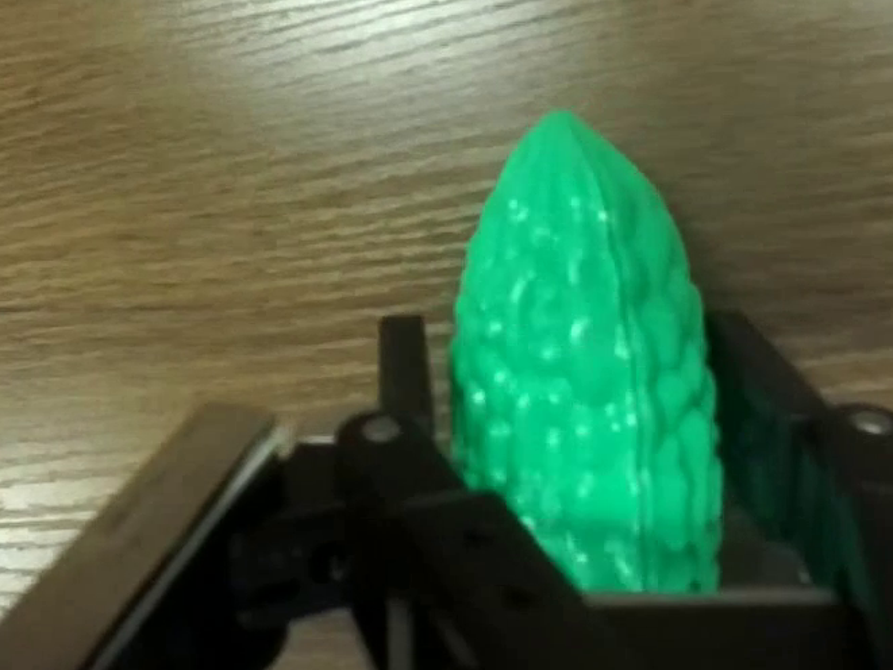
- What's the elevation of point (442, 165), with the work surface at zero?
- Its height is 0.0 inches.
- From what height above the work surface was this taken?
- It's 7.1 inches up.
